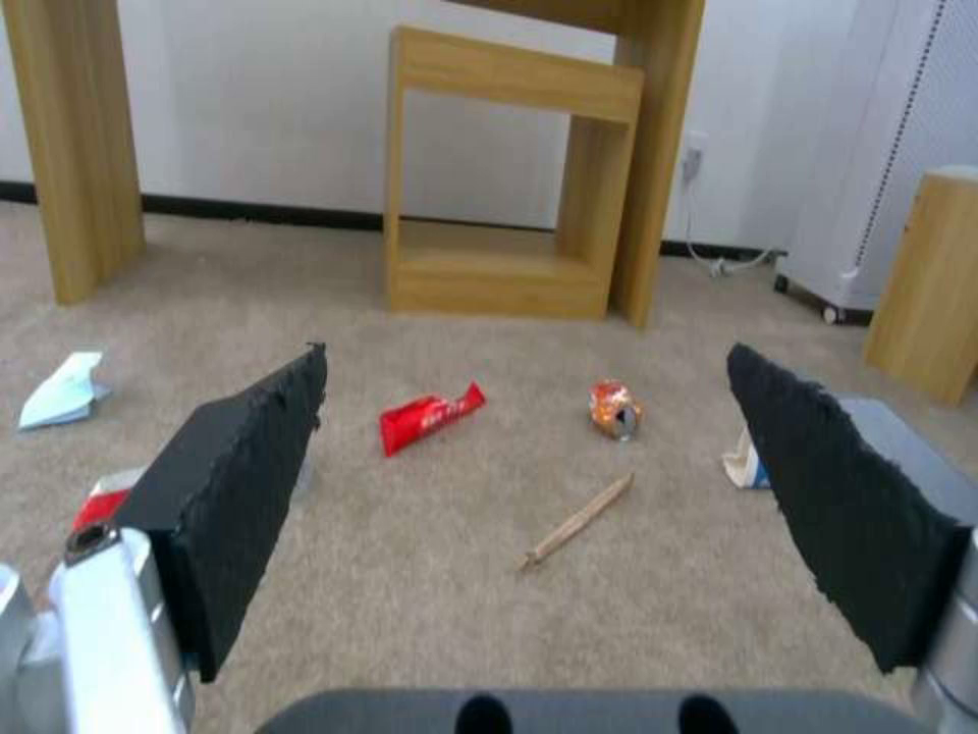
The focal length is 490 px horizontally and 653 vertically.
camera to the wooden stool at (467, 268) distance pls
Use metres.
That's 1.221 metres.

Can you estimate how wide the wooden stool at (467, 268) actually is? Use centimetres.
Best guess: 58.6 centimetres.

